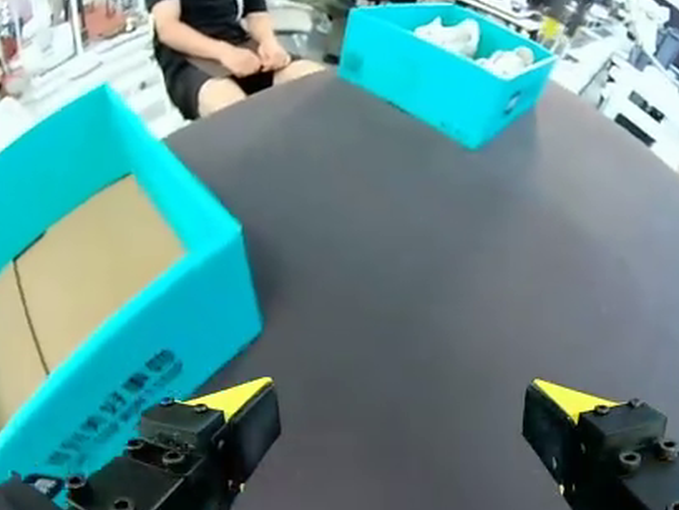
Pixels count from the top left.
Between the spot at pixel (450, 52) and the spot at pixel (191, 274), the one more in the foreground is the spot at pixel (191, 274).
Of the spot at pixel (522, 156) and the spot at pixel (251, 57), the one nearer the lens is the spot at pixel (522, 156).
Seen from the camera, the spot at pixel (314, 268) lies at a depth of 36 centimetres.
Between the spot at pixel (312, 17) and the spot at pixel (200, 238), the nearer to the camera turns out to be the spot at pixel (200, 238).
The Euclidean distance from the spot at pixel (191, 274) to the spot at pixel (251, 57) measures 101 centimetres.
